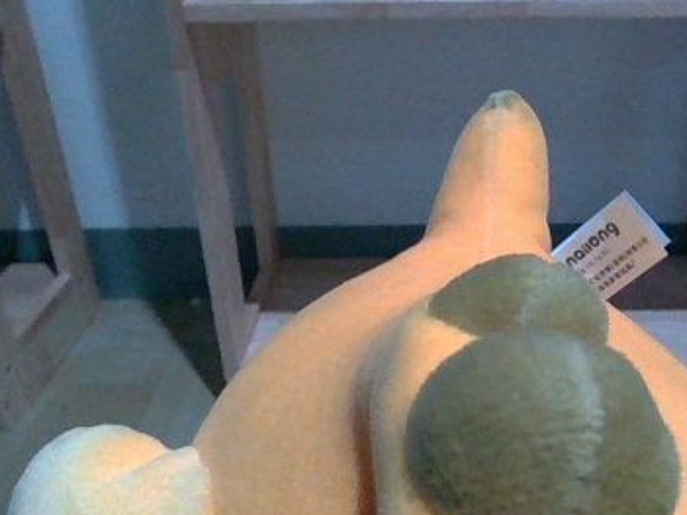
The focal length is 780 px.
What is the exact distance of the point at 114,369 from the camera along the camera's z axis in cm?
102.7

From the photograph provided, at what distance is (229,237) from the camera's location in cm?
87.7

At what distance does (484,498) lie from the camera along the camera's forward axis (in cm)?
6.4

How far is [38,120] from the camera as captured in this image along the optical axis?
1070 millimetres

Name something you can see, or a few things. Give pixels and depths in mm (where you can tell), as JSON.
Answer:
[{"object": "orange-yellow plush toy", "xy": [503, 423], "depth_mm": 65}, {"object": "white label", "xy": [611, 243]}]

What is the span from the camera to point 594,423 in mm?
64

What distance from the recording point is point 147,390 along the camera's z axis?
979mm

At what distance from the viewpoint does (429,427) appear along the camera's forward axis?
0.070 m

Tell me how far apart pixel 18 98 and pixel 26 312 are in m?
0.271

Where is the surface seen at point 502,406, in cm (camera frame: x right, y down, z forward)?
(1.4, 1.3, 6.6)

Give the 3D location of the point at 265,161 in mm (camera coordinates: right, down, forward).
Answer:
(-110, -135, 1148)

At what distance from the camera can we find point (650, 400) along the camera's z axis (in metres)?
0.070
